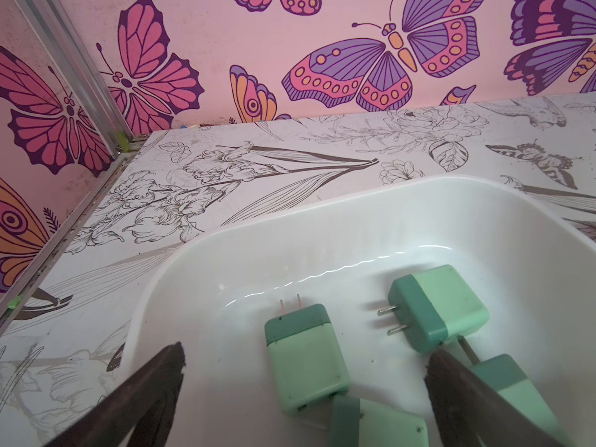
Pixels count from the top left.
### What's the extra depth of the point at (362,317) beyond the point at (425,304)?
[A] 2.5 centimeters
[B] 1.2 centimeters
[C] 4.9 centimeters
A

### Could you estimate how far the point at (9,163) is from the camera?
[A] 15.2 centimeters
[B] 30.3 centimeters
B

### What's the depth to the point at (100,391)?
[A] 3.0 centimeters
[B] 5.4 centimeters
[C] 9.6 centimeters
[D] 17.2 centimeters
D

### Tell me if the point at (302,401) is nearer to the camera than 8 centimeters.
[A] No
[B] Yes
A

### Estimate the real-world distance between the point at (302,401) and the point at (360,288).
[A] 13.1 centimeters
[B] 19.5 centimeters
[C] 8.8 centimeters
[D] 29.2 centimeters
C

